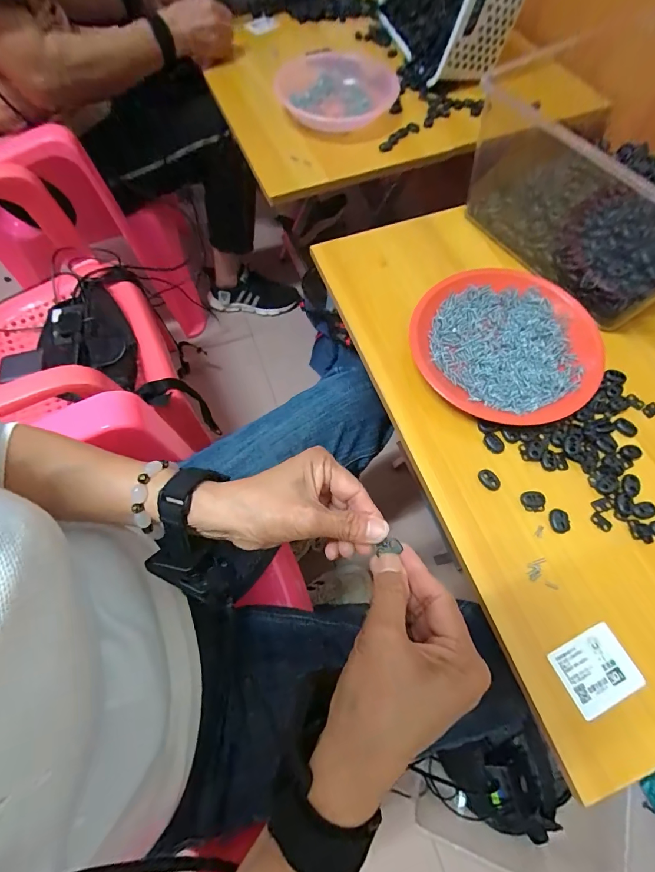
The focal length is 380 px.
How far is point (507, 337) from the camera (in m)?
0.403
